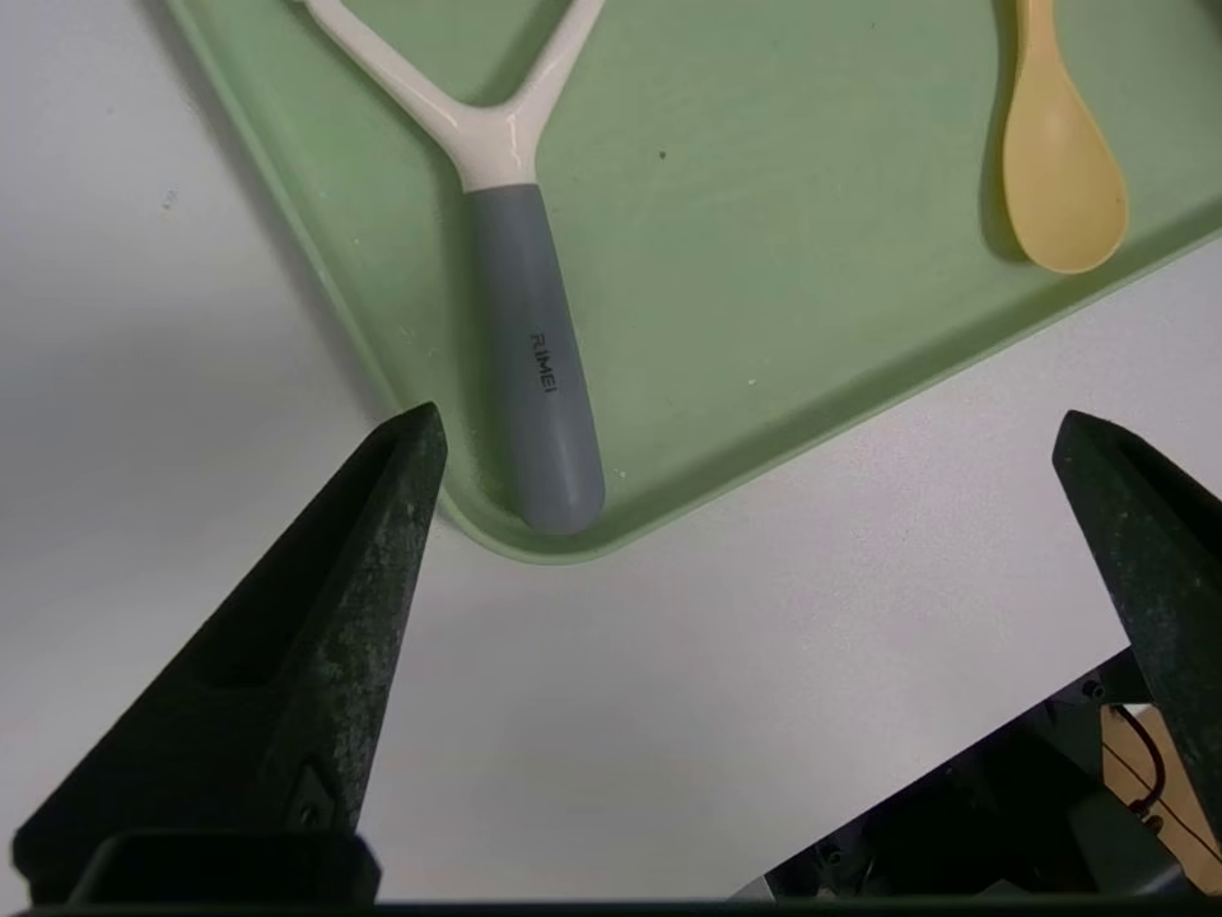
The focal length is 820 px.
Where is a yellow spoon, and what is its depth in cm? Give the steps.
Pixel: (1063, 176)
Opposite edges: (1018, 53), (1090, 269)
Apparent size = √((1090 - 1018)² + (269 - 53)²) = 228 px
Actual size ≈ 6.5 cm
Distance = focal length × actual size / apparent size = 820 × 6.5 / 228 = 23.4 cm
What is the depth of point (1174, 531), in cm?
9.3
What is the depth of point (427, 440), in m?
0.114
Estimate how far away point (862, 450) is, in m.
0.251
